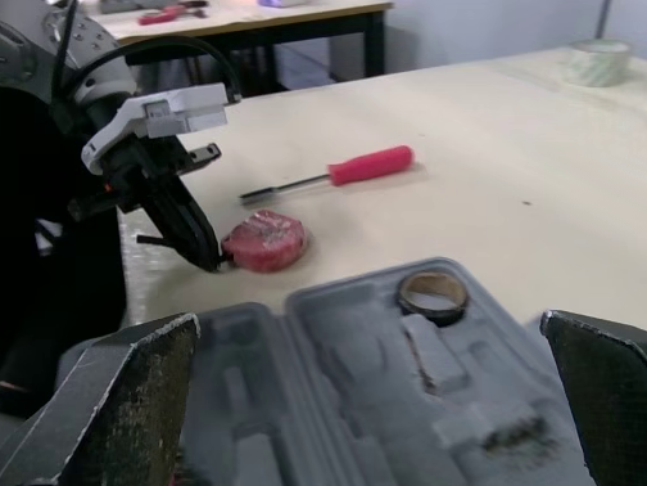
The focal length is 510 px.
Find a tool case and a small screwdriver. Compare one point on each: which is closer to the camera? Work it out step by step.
Tool case: pixel (387, 458), depth ≈ 22.6 cm
Small screwdriver: pixel (394, 160), depth ≈ 47.9 cm
Compare the depths: 22.6 < 47.9
Answer: tool case
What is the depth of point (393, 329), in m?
0.296
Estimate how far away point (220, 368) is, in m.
0.287
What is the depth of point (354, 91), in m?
0.742
